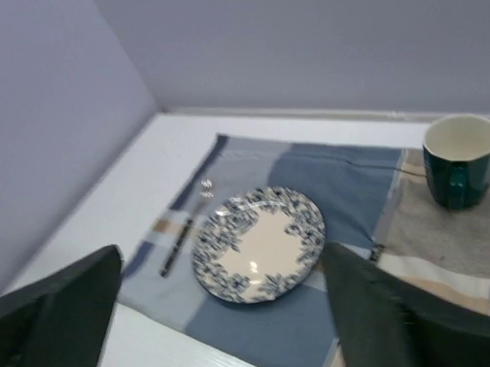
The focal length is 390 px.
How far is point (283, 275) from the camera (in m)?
0.547
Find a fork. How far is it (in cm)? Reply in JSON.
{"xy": [206, 193], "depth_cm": 73.1}
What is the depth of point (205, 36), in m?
0.795
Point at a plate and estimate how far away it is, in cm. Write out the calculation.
Pixel: (258, 247)
Edge pixels: (207, 290), (310, 200)
Span in pixels = √((310 − 207)² + (290 − 200)²) = 137 px
Real span ≈ 21.1 cm
Depth = focal length × real span / span in pixels = 390 × 21.1 / 137 = 60.1 cm
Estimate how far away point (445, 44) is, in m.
0.569
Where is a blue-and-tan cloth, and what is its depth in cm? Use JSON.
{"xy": [370, 193], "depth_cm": 57.9}
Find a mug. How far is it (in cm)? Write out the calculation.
Pixel: (461, 143)
Edge pixels: (461, 115), (461, 209)
Span in pixels = 209 − 115 = 94 px
Real span ≈ 12.2 cm
Depth = focal length × real span / span in pixels = 390 × 12.2 / 94 = 50.6 cm
